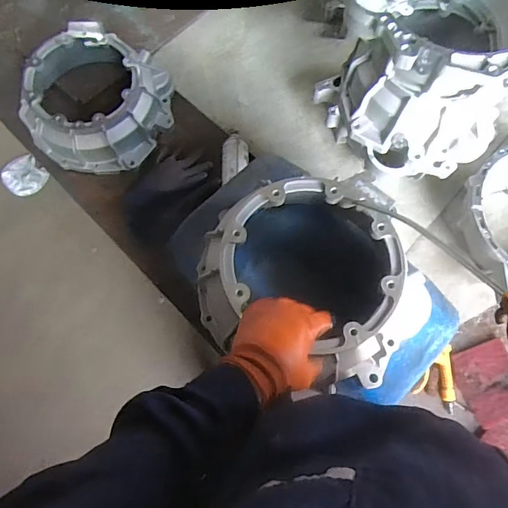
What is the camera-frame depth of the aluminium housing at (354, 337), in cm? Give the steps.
Edge pixels: (197, 282), (405, 282)
Physical size across the line of sight: about 29.7 cm
Apparent size = 405 - 197 = 208 px
Focal length: about 430 px
Depth = focal length * physical size / apparent size = 430 * 29.7 / 208 = 61.4 cm
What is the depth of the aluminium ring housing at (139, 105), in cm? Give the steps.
Edge pixels: (20, 95), (172, 95)
Physical size across the line of sight: about 34.2 cm
Apparent size = 172 - 20 = 152 px
Depth = focal length * physical size / apparent size = 430 * 34.2 / 152 = 96.8 cm
